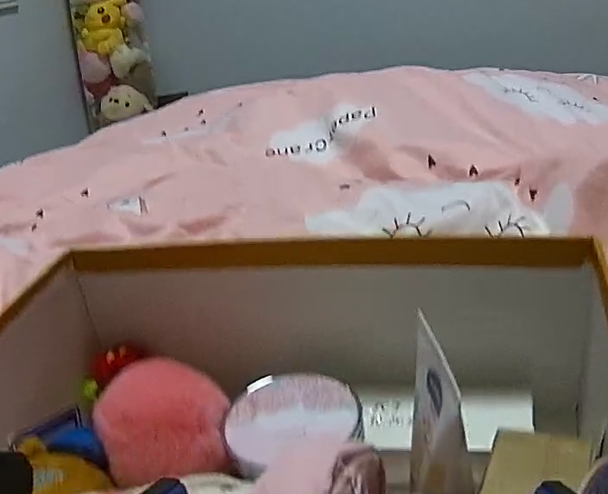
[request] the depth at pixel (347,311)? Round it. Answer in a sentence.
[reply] That's 34 centimetres.
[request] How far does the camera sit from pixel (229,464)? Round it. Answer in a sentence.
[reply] I'd estimate 30 centimetres.
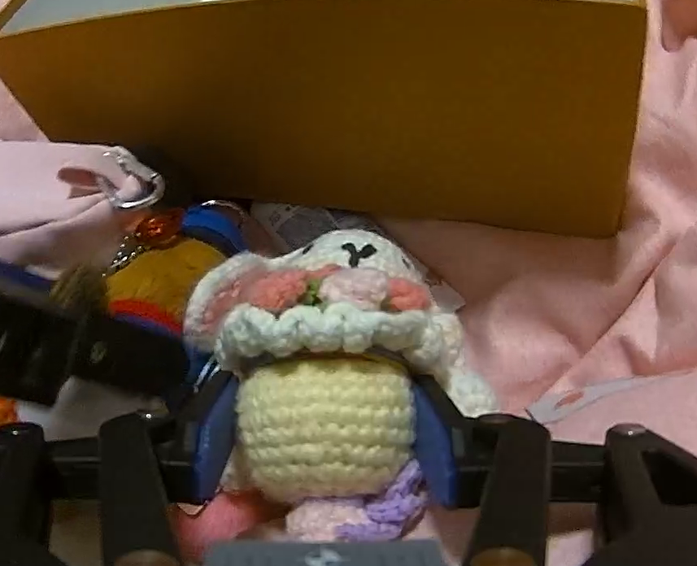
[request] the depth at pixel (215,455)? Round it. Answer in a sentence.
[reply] That's 11 centimetres.
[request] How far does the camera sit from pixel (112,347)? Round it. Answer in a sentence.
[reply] I'd estimate 14 centimetres.
